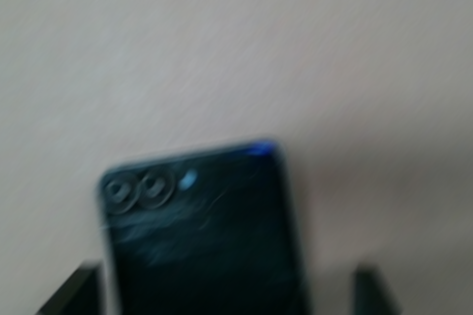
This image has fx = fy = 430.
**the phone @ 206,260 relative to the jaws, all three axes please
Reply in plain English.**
9mm to the left, 8mm up and 2mm back in the hand's frame.

